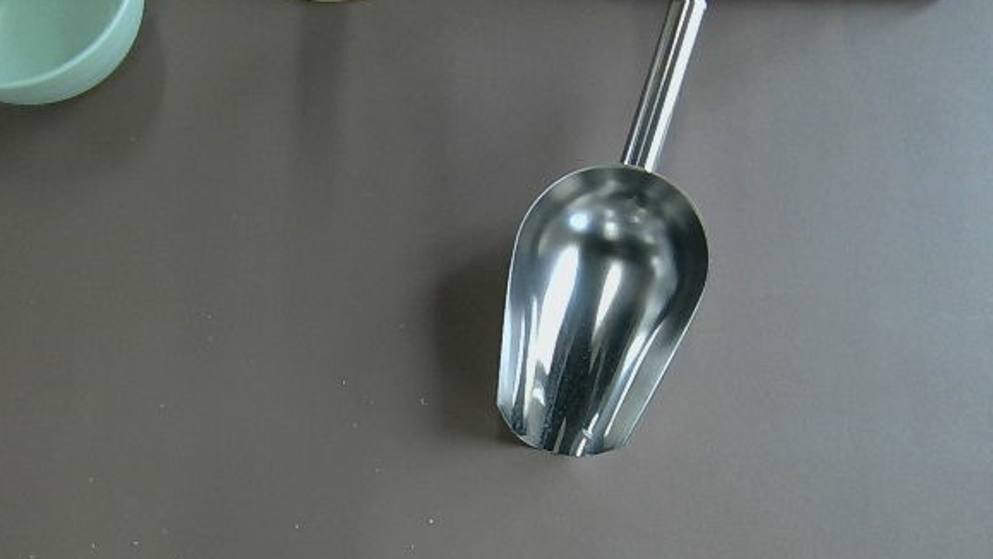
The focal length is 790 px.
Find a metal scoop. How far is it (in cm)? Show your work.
Location: (609, 252)
Endpoints: (529, 210), (704, 235)
Size in pixels = √((704 − 529)² + (235 − 210)²) = 177 px
True size ≈ 8.6 cm
Distance = focal length × true size ÷ size in pixels = 790 × 8.6 ÷ 177 = 38.4 cm
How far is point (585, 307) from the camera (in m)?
0.410
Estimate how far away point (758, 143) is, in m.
0.444
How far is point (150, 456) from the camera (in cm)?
42.2
